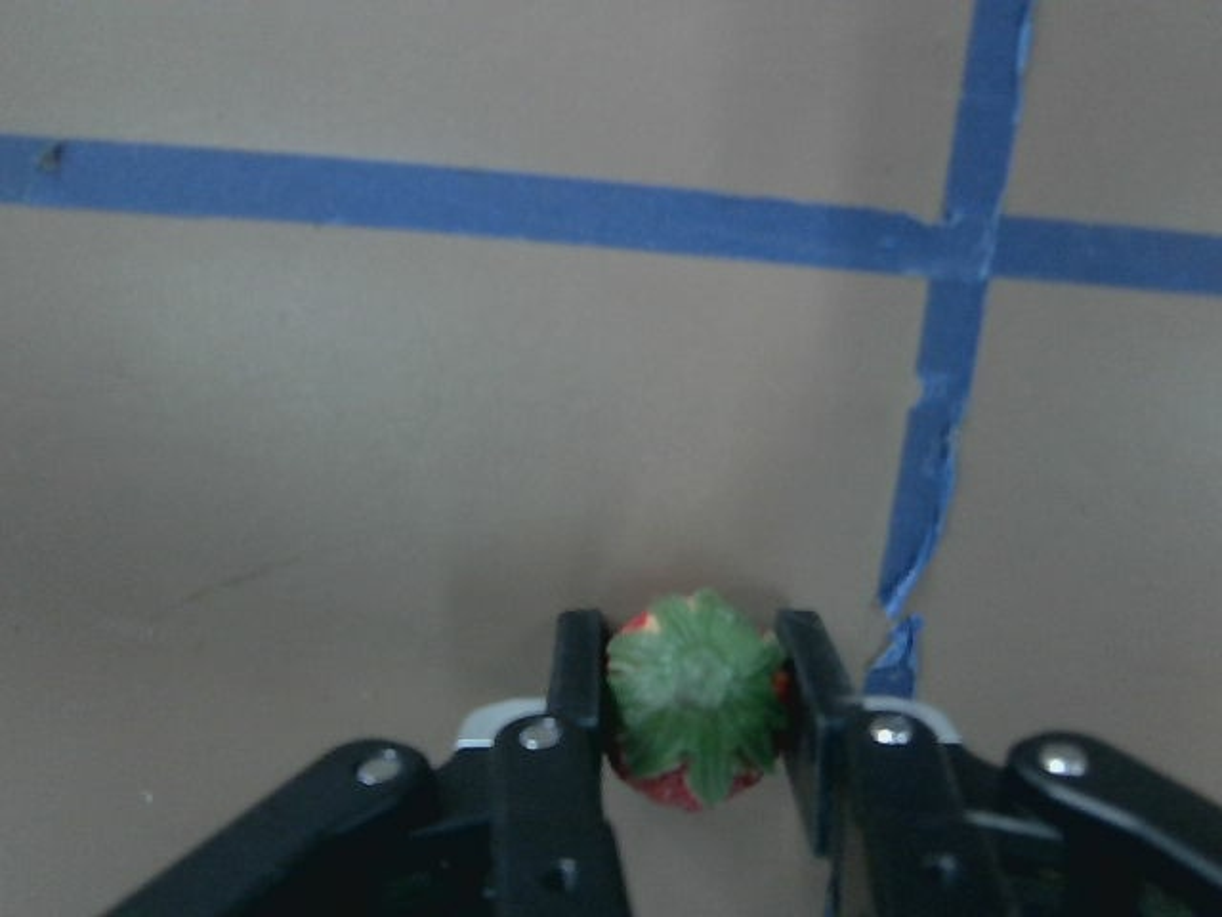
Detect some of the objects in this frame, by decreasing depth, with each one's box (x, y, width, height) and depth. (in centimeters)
1. blue tape: [995, 218, 227, 76], 14.4 cm
2. blue tape: [867, 0, 166, 695], 13.8 cm
3. blue tape: [0, 136, 953, 139], 13.1 cm

